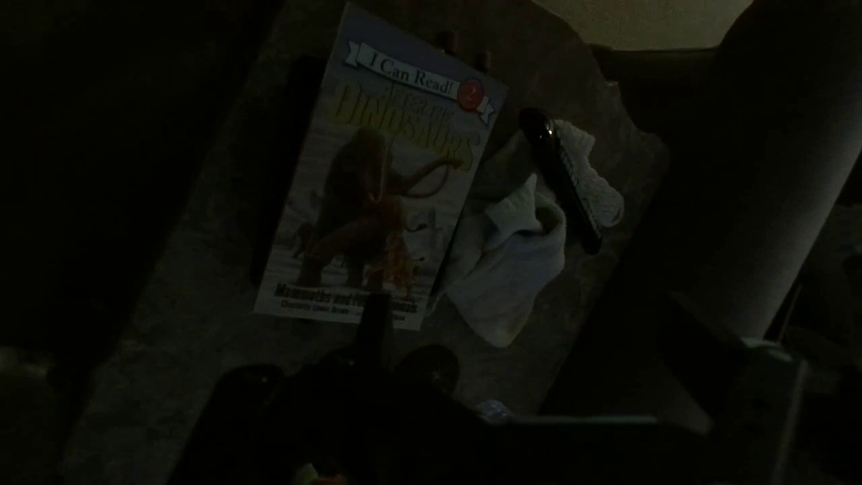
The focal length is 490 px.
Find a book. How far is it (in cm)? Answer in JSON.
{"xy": [408, 105], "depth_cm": 37.0}
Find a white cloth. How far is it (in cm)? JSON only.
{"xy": [507, 254], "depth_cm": 48.4}
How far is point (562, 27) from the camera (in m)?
0.49
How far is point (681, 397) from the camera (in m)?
0.63
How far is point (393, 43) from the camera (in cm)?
34.7
